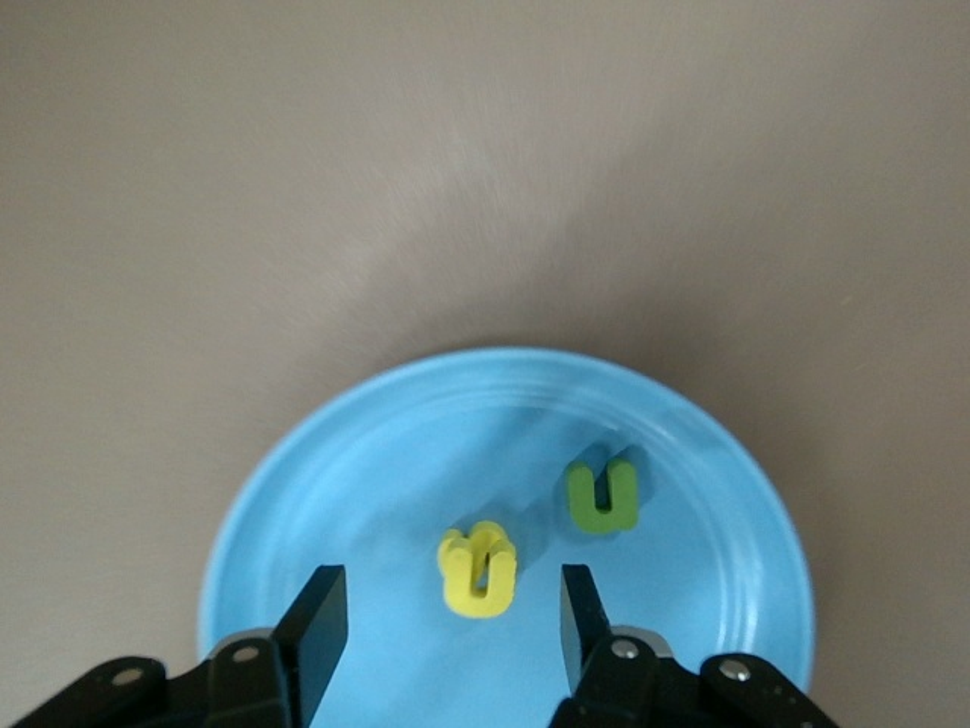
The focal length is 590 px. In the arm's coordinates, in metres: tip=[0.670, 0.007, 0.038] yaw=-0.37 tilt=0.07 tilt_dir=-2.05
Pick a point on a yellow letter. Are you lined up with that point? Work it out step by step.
Yellow letter: pixel (479, 569)
Going straight down, the gripper lands at: (458, 550)
Offset right in the picture ≈ 0.006 m
Offset up in the picture ≈ -0.008 m
Picture right, in the arm's axes = (cos(yaw), sin(yaw)) = (cos(-0.37), sin(-0.37)) = (0.932, -0.362)
Picture up, in the arm's axes = (-sin(yaw), cos(yaw)) = (0.362, 0.932)
Move = offset right × picture right + offset up × picture up = 0.006 × (0.932, -0.362) + (-0.008) × (0.362, 0.932) = (0.003, -0.010) m
New position = tip + move = (0.670, 0.007) + (0.003, -0.010) = (0.673, -0.003) m
Length of the move = √(0.003² + (-0.010)²) = 0.010 m
Lined up (within 0.02 m)? 0.010 < 0.02, so yes
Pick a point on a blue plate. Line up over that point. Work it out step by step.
Blue plate: pixel (303, 486)
Going straight down, the gripper lands at: (458, 550)
Offset right in the picture ≈ -0.049 m
Offset up in the picture ≈ 0.022 m
Picture right, in the arm's axes = (cos(yaw), sin(yaw)) = (cos(-0.37), sin(-0.37)) = (0.932, -0.362)
Picture up, in the arm's axes = (-sin(yaw), cos(yaw)) = (0.362, 0.932)
Move = offset right × picture right + offset up × picture up = -0.049 × (0.932, -0.362) + 0.022 × (0.362, 0.932) = (-0.038, 0.038) m
New position = tip + move = (0.670, 0.007) + (-0.038, 0.038) = (0.632, 0.045) m
Length of the move = √((-0.038)² + 0.038²) = 0.054 m
Lined up already (within 0.02 m)? 0.054 ≥ 0.02, so no
